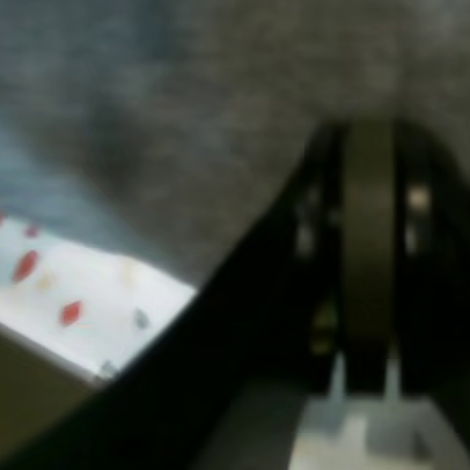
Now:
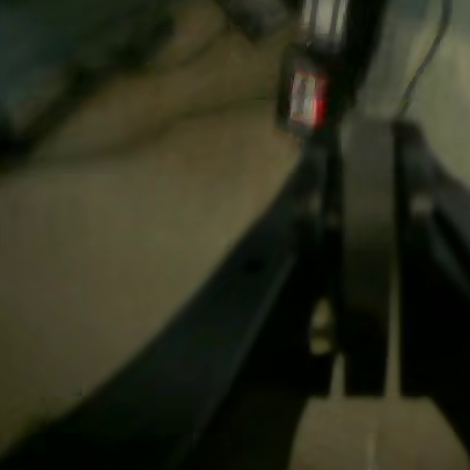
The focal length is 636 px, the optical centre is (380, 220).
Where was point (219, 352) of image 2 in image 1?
on the gripper
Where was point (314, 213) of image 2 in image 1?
on the gripper
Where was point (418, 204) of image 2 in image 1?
on the gripper
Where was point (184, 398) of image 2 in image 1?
on the gripper
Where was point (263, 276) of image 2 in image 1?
on the gripper
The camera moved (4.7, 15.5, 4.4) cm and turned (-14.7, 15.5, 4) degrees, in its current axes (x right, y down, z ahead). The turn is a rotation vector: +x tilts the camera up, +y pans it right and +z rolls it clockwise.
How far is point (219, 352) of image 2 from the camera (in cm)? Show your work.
In image 1: it moves with the camera, so can't triangulate
Depth by eye ≈ 6.8 cm
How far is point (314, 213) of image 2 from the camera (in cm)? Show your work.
In image 1: it moves with the camera, so can't triangulate
Depth by eye ≈ 9.2 cm
